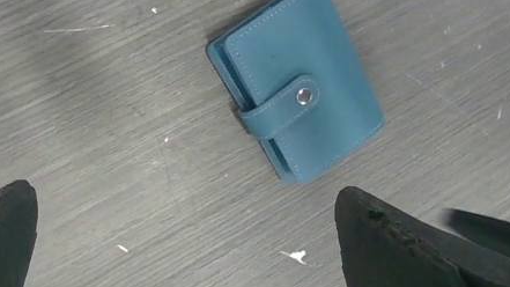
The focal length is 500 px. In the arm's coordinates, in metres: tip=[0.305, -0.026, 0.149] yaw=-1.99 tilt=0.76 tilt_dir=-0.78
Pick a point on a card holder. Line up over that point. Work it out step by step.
Card holder: at (285, 58)
Going straight down, the gripper lands at: (108, 121)
Offset right in the picture ~ 0.096 m
Offset up in the picture ~ 0.034 m
Picture right, in the arm's axes = (cos(yaw), sin(yaw)) = (cos(-1.99), sin(-1.99)) = (-0.407, -0.913)
Picture up, in the arm's axes = (-sin(yaw), cos(yaw)) = (0.913, -0.407)
Move = offset right * picture right + offset up * picture up = 0.096 * (-0.407, -0.913) + 0.034 * (0.913, -0.407) = (-0.008, -0.101) m
Goal = tip + move = (0.305, -0.026) + (-0.008, -0.101) = (0.297, -0.127) m
Length of the move = sqrt((-0.008)**2 + (-0.101)**2) = 0.101 m
Lined up already (within 0.02 m)? 0.101 >= 0.02, so no
